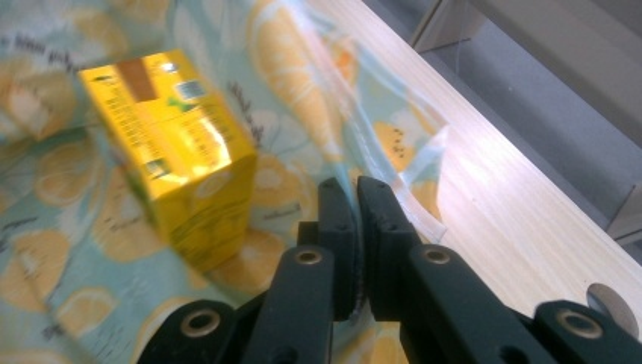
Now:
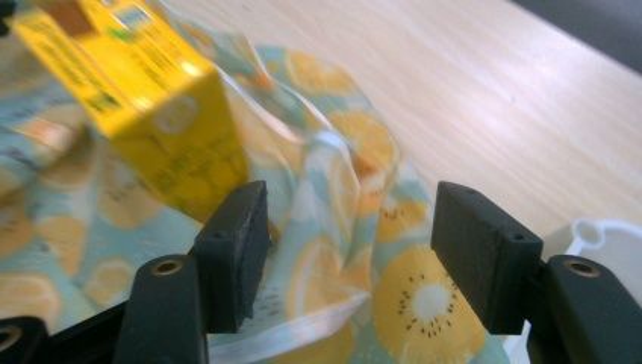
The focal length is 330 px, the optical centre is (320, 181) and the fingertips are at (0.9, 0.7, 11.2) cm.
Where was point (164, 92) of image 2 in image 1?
[210, 164]
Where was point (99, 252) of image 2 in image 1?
[81, 278]
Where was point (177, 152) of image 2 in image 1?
[198, 211]
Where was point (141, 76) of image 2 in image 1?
[192, 146]
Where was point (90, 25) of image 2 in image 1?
[151, 85]
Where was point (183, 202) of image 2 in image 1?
[184, 250]
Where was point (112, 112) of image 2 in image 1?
[160, 175]
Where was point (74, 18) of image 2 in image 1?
[139, 76]
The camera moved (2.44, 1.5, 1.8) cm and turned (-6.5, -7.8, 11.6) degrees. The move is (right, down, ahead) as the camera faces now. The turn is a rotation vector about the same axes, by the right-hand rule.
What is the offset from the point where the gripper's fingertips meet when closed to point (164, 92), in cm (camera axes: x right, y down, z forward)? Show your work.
In image 1: (210, 164)
Lens distortion: small
Corrected for the turn = (210, 164) rotated by (6.5, 7.8, -11.6) degrees = (252, 145)
Disparity in x = 252 - 164 = 88 px
Pixels from centre = 252 - 320 = -68 px
Depth = (focal length * move right - pixels from centre * move ahead) / disparity = (330 * 2.44 - (-68) * 1.8) / 88 = (805.2 - (-122.4)) / 88 = 927.6 / 88 = 10.5 cm
Right of the camera = (x - centre x) * depth / focal length = (164 - 320) * 10.5 / 330 = -5.0 cm
Down from the camera = (y - centre y) * depth / focal length = (92 - 181) * 10.5 / 330 = -2.8 cm
Offset = (right, down, depth) - fingertips = (-5.0, -2.8, 10.5) - (0.9, 0.7, 11.2) = (-5.9, -3.5, -0.7) cm
Between the fingers? no
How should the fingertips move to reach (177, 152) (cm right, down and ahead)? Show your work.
In image 1: (198, 211)
Lens distortion: small
Corrected for the turn = (198, 211) rotated by (6.5, 7.8, -11.6) degrees = (252, 192)
Disparity in x = 252 - 177 = 75 px
Pixels from centre = 252 - 320 = -68 px
Depth = (focal length * move right - pixels from centre * move ahead) / disparity = (330 * 2.44 - (-68) * 1.8) / 75 = (805.2 - (-122.4)) / 75 = 927.6 / 75 = 12.4 cm
Right of the camera = (x - centre x) * depth / focal length = (177 - 320) * 12.4 / 330 = -5.4 cm
Down from the camera = (y - centre y) * depth / focal length = (152 - 181) * 12.4 / 330 = -1.1 cm
Offset = (right, down, depth) - fingertips = (-5.4, -1.1, 12.4) - (0.9, 0.7, 11.2) = (-6.3, -1.8, 1.2) cm
Between the fingers? no
